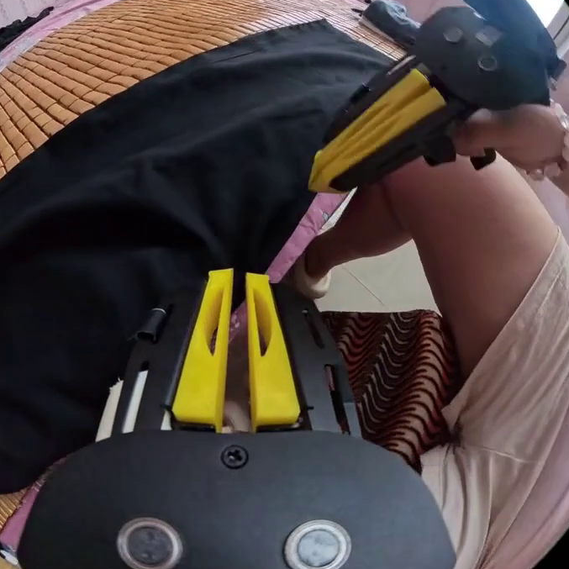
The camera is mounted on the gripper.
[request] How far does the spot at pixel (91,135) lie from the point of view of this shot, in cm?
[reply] 18.3 cm
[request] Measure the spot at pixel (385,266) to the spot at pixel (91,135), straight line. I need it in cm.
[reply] 107.1 cm
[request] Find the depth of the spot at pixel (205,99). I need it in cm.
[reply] 21.9 cm
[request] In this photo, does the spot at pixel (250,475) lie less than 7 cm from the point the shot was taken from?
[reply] yes
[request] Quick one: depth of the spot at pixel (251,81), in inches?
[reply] 9.5 in
